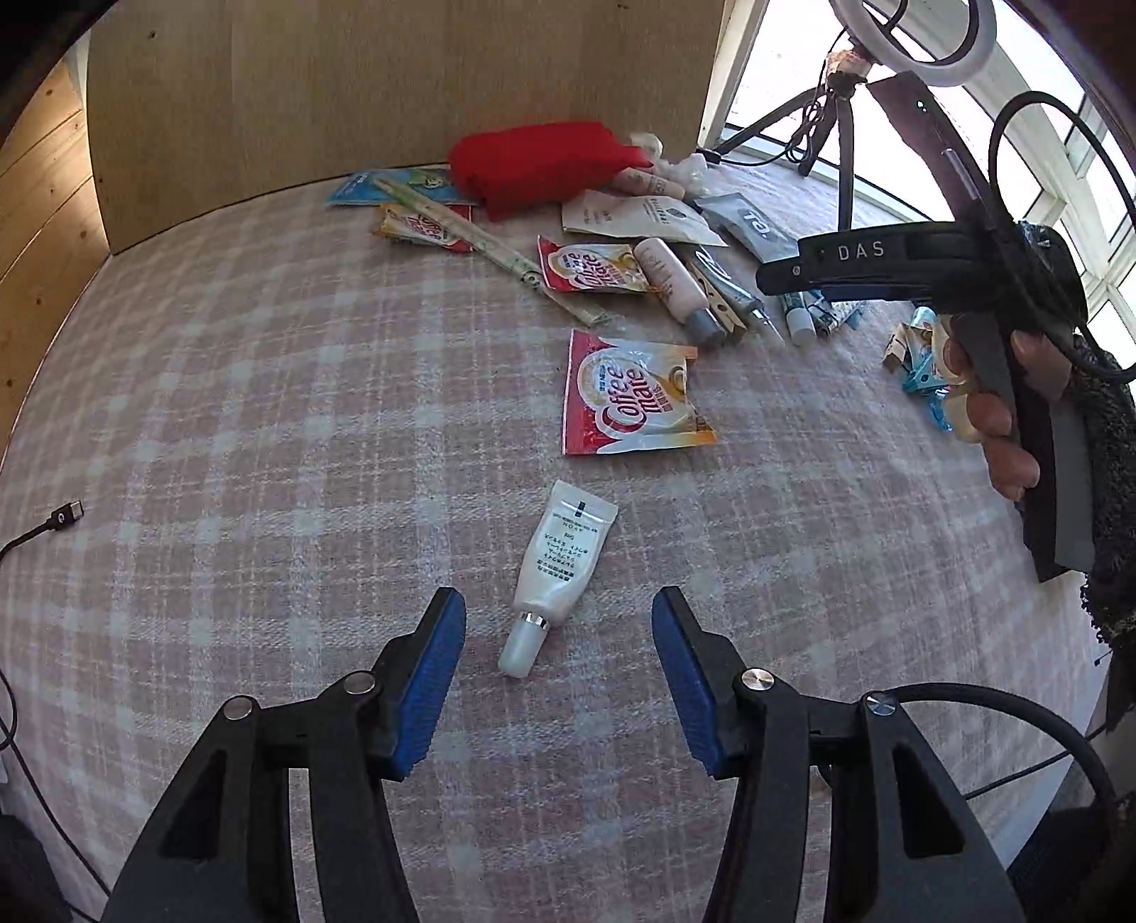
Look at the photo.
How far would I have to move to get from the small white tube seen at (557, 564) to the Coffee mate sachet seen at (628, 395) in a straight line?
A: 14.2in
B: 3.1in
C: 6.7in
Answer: B: 3.1in
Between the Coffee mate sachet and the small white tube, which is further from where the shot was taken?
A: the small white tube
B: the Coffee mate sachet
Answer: B: the Coffee mate sachet
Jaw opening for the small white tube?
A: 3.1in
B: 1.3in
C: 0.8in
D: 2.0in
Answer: C: 0.8in
